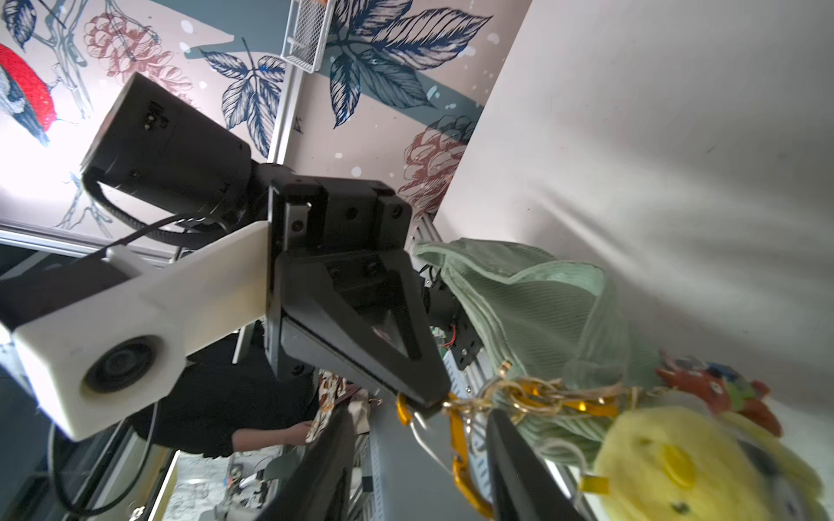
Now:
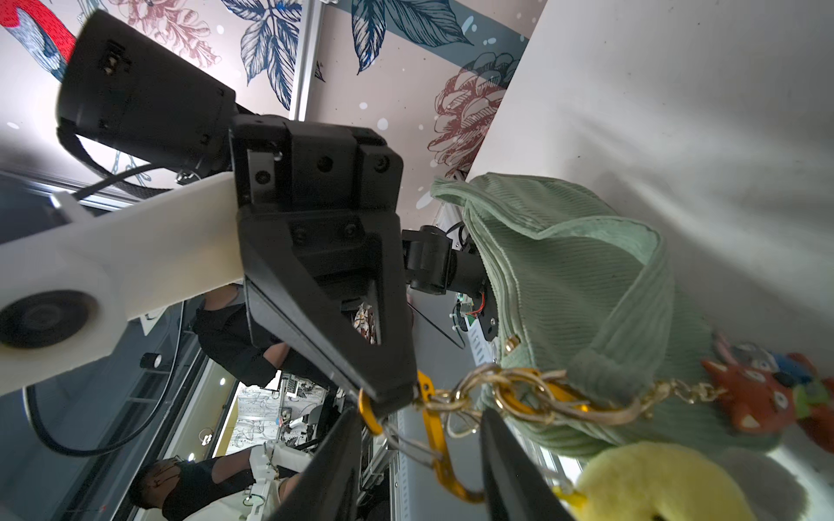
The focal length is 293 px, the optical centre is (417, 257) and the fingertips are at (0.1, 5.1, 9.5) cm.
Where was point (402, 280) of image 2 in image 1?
[420, 307]
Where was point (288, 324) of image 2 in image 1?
[331, 353]
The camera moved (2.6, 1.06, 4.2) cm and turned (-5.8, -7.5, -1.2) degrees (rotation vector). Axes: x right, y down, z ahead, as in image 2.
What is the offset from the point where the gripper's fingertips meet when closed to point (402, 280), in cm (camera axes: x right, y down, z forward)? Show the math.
Same point in image 1: (420, 307)
Lens distortion: small
Without the rotation = (420, 307) rotated by (5.8, 7.5, 1.2) degrees = (458, 278)
Disparity in x = 458 - 402 = 56 px
Pixels from centre = 458 - 417 = 41 px
Depth = (focal length * move right - pixels from centre * move ahead) / disparity = (293 * 2.6 - 41 * 4.2) / 56 = (761.8 - 172.2) / 56 = 589.6 / 56 = 10.5 cm
Right of the camera = (x - centre x) * depth / focal length = (402 - 417) * 10.5 / 293 = -0.5 cm
Down from the camera = (y - centre y) * depth / focal length = (280 - 257) * 10.5 / 293 = 0.8 cm
From the fingertips = (right, down, depth) - fingertips = (-0.5, 0.8, 10.5) - (0.1, 5.1, 9.5) = (-0.6, -4.3, 1.0) cm
If I closed now, would that point be between the fingertips? no
